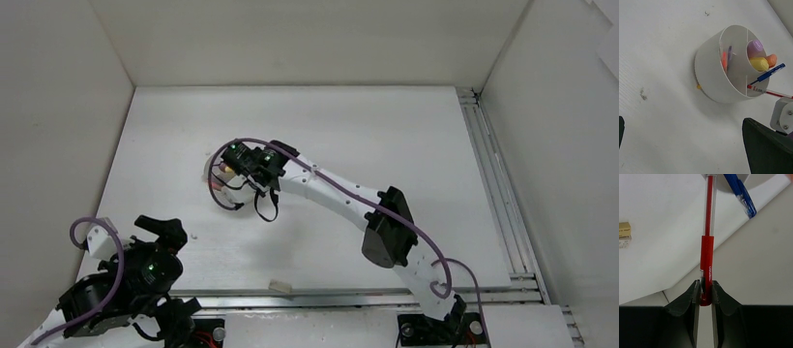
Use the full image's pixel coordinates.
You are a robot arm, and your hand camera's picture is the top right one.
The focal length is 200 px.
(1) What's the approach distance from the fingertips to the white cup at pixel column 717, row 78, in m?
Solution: The white cup at pixel column 717, row 78 is 0.169m ahead.
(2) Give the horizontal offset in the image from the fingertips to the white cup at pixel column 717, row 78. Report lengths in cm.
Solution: Looks like 5.5cm right.
